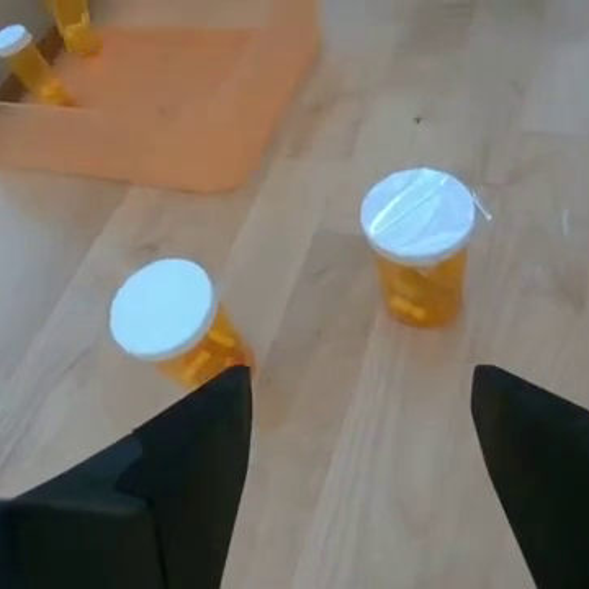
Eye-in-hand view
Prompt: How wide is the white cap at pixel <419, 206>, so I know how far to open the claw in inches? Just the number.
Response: 1.7

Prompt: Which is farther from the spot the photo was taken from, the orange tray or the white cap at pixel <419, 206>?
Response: orange tray

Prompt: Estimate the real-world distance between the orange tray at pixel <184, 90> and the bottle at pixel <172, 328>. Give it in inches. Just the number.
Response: 10.0

